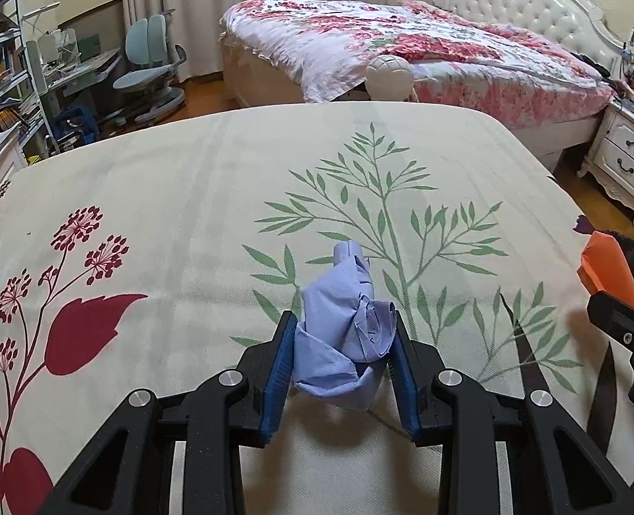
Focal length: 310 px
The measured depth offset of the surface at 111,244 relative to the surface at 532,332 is 5.2 cm.
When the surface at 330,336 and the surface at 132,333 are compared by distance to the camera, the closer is the surface at 330,336.
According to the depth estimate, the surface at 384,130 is 27.3 cm from the camera.
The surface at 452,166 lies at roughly 23.3 cm from the camera.
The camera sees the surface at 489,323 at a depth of 14.0 cm.
